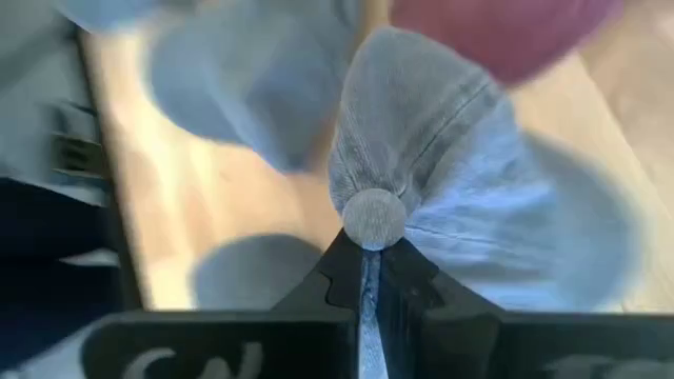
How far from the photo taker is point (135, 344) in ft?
0.115

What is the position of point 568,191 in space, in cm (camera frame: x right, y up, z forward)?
(15.9, -0.2, 23.3)

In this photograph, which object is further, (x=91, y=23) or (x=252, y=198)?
(x=91, y=23)

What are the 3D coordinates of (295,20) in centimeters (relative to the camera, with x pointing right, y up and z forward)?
(-3.8, 15.6, 31.6)

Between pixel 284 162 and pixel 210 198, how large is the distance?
0.301ft

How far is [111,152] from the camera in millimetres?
392

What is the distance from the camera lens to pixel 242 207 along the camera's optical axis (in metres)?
0.323

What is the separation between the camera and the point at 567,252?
0.755 feet

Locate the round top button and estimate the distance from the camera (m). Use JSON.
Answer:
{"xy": [374, 218], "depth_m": 0.091}

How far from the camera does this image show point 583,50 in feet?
0.784

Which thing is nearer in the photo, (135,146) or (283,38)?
(283,38)

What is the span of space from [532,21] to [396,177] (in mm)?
214

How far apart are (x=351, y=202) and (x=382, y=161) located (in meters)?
0.036

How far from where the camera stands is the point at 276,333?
1.36 inches

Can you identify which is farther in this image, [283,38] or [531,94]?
[283,38]

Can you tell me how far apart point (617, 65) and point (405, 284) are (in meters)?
0.259

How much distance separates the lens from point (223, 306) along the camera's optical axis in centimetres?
31.7

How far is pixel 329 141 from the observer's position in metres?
0.298
